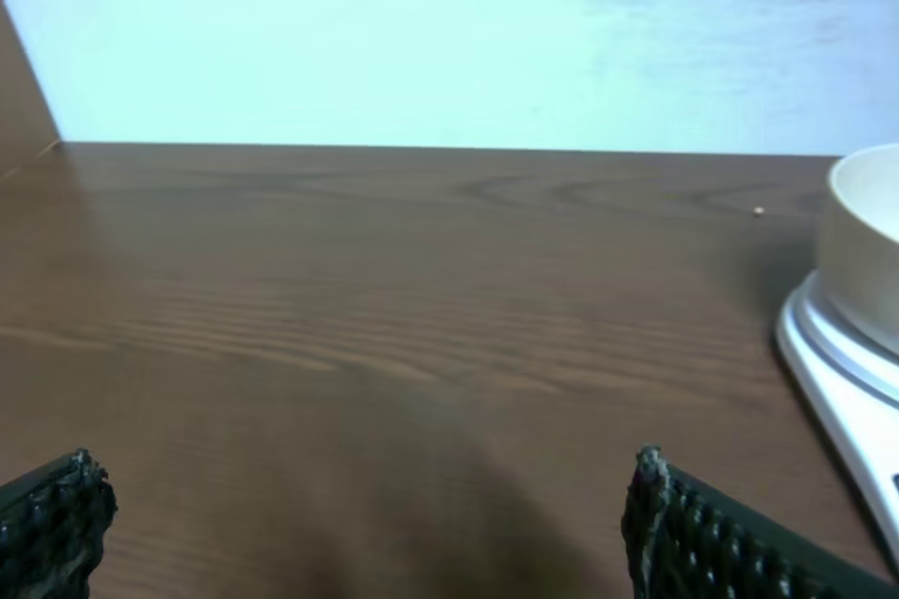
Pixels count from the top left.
Is the white bowl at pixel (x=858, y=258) less than 58 cm away from the gripper tips or not?
Yes

so is the scale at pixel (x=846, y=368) left of the tool tip or what
No

